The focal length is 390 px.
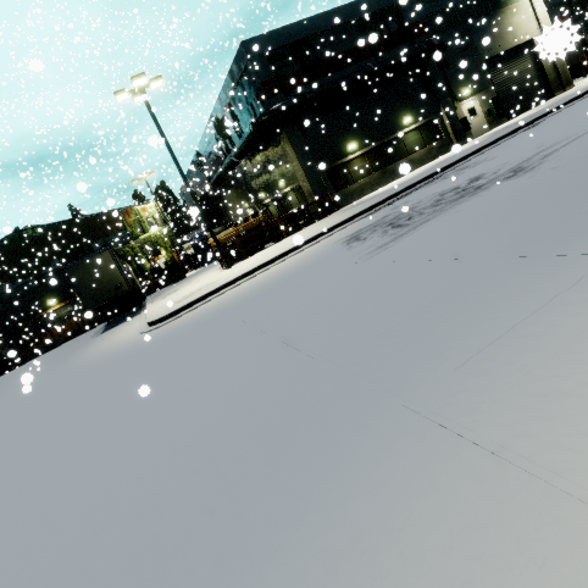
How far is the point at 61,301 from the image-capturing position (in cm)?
3355

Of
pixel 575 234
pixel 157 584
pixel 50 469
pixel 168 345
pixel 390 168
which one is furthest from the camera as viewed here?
pixel 390 168

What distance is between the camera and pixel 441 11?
2573 cm

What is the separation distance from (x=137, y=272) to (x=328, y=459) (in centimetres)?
3557

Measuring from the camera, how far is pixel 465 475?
8.89ft

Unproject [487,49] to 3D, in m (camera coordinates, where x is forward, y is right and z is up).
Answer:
(27.10, 13.31, 17.07)

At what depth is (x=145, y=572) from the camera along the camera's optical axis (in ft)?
10.1

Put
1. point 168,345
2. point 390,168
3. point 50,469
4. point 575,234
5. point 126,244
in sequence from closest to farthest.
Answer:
point 575,234 < point 50,469 < point 168,345 < point 390,168 < point 126,244

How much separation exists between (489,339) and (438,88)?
2680 cm

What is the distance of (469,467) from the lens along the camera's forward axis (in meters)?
2.75

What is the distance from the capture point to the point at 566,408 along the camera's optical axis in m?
2.86

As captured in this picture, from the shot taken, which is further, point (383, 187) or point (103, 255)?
point (383, 187)

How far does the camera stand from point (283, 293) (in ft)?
33.0

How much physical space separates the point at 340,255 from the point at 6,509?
8.94 meters

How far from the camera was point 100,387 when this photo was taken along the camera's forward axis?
373 inches

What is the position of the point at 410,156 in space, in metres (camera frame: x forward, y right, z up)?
(25.34, 7.42, 8.96)

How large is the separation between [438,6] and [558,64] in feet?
34.7

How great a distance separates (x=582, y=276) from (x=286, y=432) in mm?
3470

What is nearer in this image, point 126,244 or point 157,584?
point 157,584

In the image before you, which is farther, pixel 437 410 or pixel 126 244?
pixel 126 244

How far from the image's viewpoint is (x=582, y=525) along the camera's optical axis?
217 cm

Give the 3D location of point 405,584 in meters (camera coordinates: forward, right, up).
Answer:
(2.23, 0.57, -1.50)

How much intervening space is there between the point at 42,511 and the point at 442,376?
4925 mm
